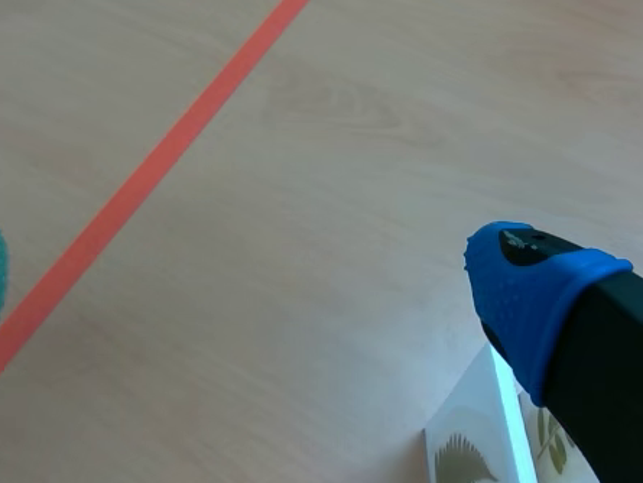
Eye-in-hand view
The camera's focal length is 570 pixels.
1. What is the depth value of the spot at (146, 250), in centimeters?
I'd say 34.8 cm.
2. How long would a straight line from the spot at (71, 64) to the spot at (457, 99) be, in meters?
0.300 m or so.
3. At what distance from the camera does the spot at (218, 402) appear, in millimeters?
Roughly 302 mm.
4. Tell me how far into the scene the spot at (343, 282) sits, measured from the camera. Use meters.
0.341 m, roughly.
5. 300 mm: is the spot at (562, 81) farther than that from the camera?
yes
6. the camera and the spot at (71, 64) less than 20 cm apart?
no
